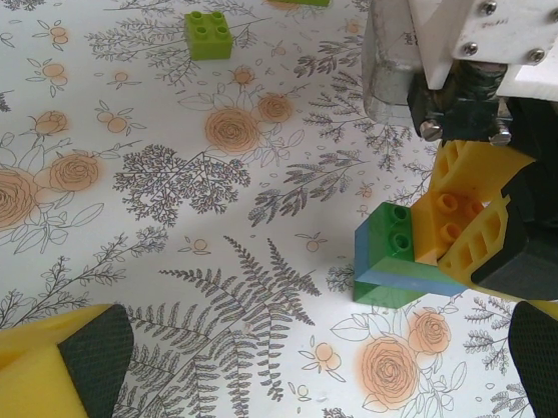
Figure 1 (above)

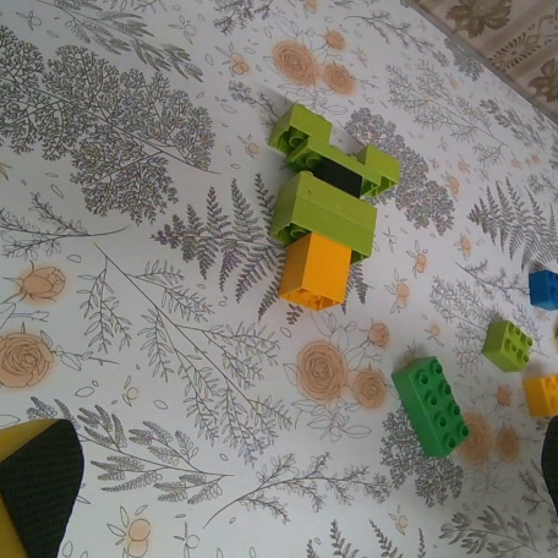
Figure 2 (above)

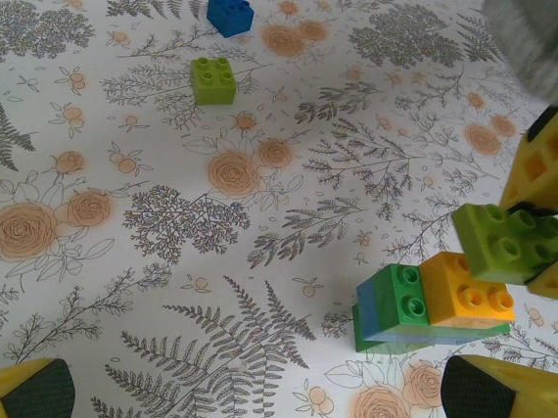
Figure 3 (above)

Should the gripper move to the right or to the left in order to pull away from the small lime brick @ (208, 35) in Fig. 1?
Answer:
right
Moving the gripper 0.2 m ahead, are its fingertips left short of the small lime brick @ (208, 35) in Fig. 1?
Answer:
yes
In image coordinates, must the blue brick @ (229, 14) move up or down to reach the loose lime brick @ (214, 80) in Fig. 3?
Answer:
down
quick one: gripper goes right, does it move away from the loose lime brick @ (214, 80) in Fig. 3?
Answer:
yes
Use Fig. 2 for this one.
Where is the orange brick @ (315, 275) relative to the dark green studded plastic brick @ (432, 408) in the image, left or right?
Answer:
left
